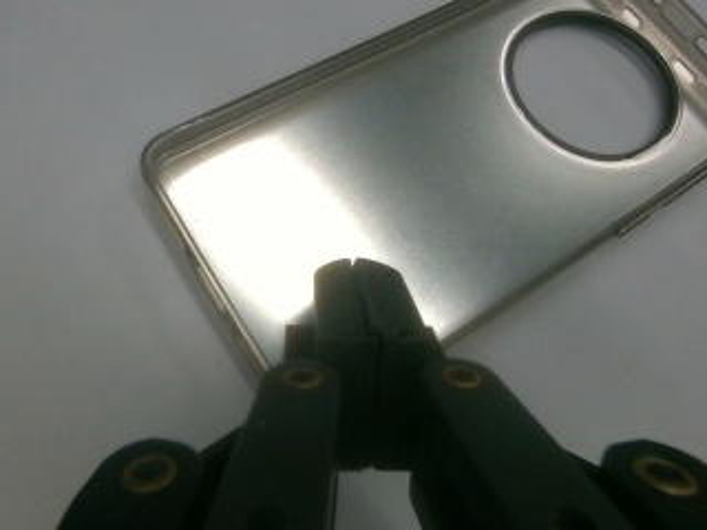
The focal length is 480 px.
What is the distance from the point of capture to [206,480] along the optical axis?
0.052 metres

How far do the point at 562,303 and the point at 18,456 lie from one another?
12.8 centimetres

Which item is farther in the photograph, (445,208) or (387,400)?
(445,208)

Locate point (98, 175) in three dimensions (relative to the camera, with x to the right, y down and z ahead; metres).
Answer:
(-0.063, -0.022, 0.113)

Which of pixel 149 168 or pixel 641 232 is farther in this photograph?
pixel 641 232

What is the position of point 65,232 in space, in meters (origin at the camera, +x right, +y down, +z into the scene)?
(-0.068, -0.008, 0.107)

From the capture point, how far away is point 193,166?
0.118m

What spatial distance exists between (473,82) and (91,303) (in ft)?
0.396

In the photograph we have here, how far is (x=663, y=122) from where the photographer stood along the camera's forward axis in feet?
0.503

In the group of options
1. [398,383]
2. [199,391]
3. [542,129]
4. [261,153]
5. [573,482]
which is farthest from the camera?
[542,129]

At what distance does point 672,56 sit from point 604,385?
0.113 m

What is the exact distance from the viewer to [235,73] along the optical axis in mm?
131

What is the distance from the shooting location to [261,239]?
11.5 cm

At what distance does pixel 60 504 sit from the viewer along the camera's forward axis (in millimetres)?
89

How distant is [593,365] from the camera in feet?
0.398

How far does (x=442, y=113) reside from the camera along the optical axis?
139 millimetres

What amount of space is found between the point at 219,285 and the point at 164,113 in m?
0.050

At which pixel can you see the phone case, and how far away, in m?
(458, 166), 0.134 m
